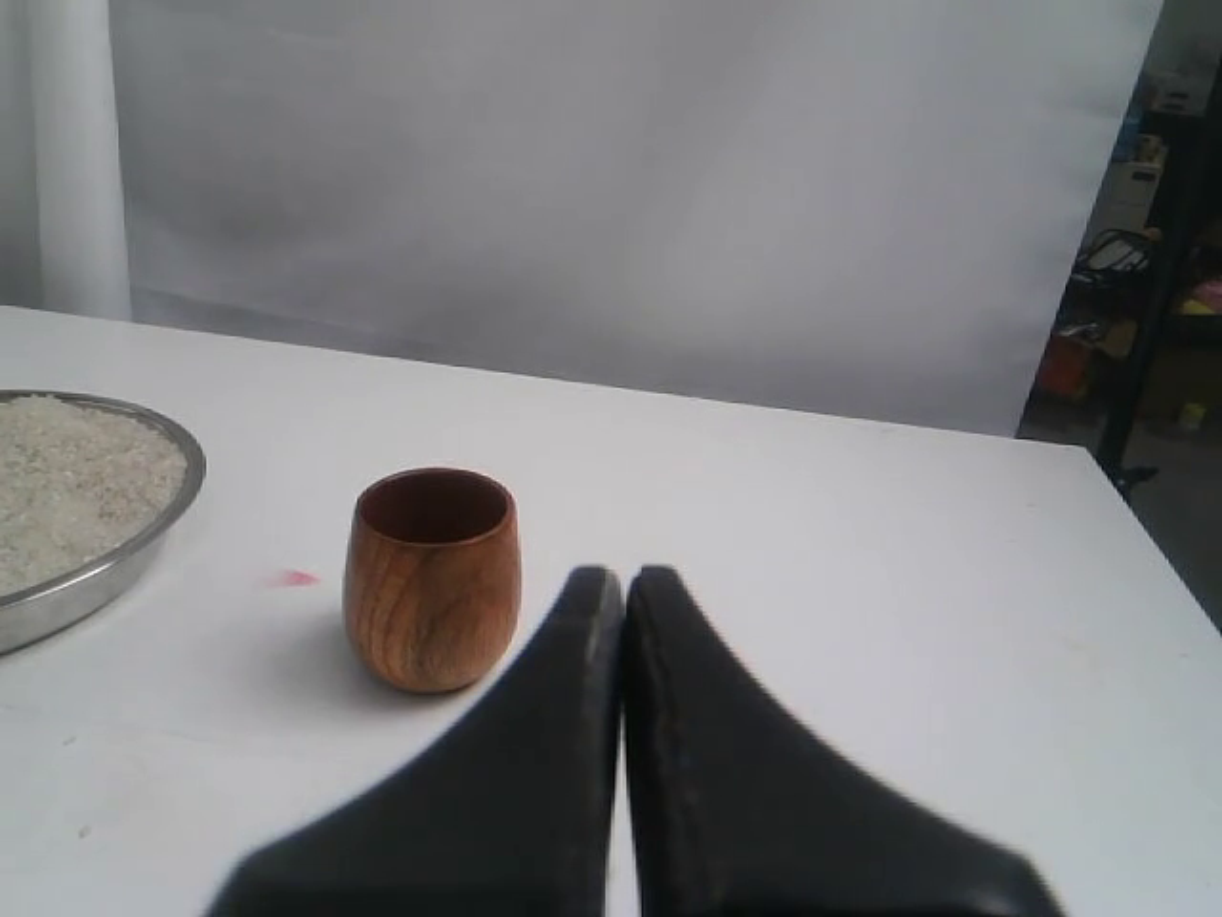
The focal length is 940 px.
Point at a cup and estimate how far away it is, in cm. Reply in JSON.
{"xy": [428, 579], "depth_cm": 36.2}
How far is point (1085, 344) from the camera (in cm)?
287.3
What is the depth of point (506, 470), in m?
0.591
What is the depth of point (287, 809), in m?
0.347
